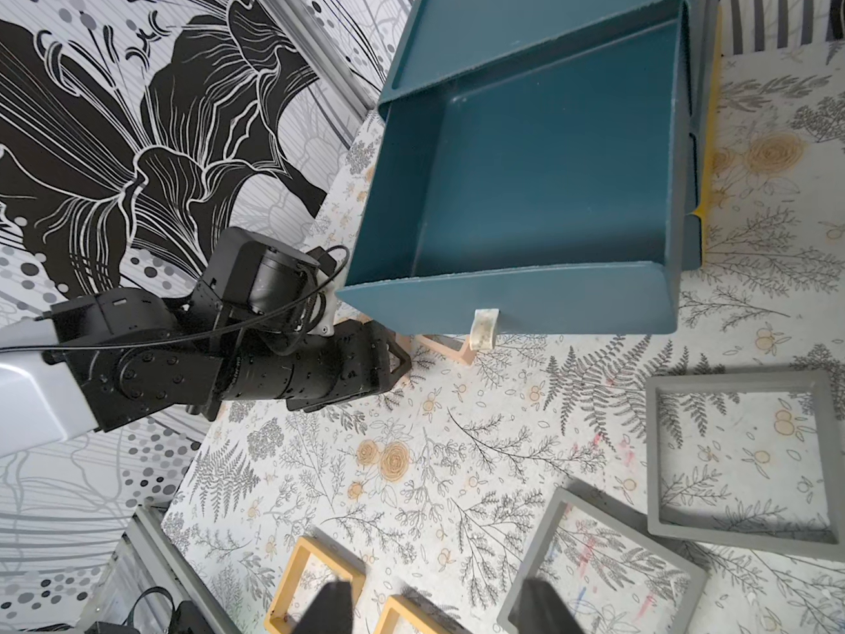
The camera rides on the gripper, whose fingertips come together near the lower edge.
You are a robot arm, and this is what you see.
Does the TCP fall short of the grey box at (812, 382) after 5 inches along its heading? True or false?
True.

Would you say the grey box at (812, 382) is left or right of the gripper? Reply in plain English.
To line up with the grey box at (812, 382), the gripper must shift right.

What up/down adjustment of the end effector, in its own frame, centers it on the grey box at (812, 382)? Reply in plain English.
In the gripper's frame, the vertical correction needed to align with the grey box at (812, 382) is 2.1 inches down.

